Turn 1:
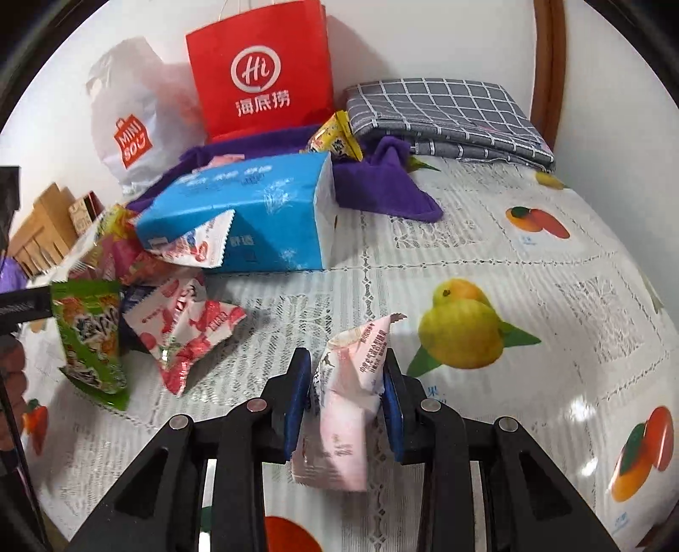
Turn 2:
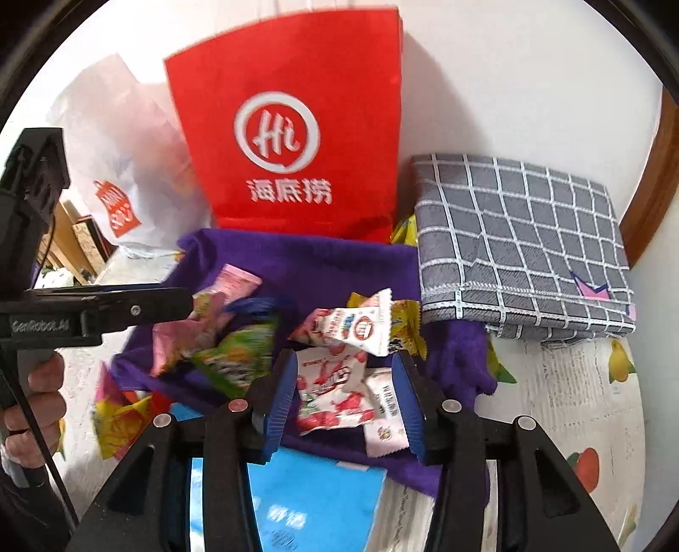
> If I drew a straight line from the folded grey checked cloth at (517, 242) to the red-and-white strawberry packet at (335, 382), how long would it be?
23.5 centimeters
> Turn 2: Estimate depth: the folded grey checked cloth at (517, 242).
23.7 centimeters
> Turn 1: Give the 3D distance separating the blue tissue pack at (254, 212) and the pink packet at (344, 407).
12.1 centimeters
